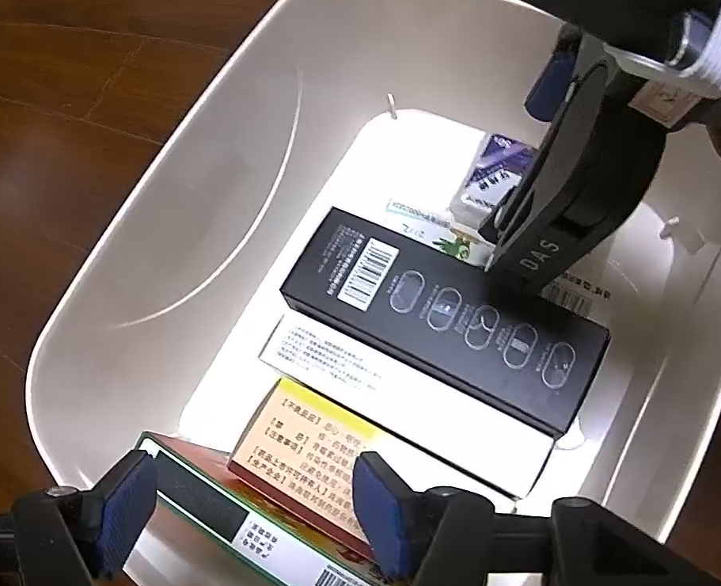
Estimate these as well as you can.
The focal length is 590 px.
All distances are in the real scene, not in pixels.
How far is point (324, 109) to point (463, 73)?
~7.9 centimeters
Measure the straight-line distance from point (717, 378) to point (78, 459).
~22.7 centimeters
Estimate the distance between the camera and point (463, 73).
~30.7 centimeters
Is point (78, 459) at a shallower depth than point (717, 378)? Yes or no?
no
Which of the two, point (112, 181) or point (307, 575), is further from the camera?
point (112, 181)
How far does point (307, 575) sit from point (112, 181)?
~53.6 centimeters
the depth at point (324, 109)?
~31.3 centimeters
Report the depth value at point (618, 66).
~11.7 centimeters
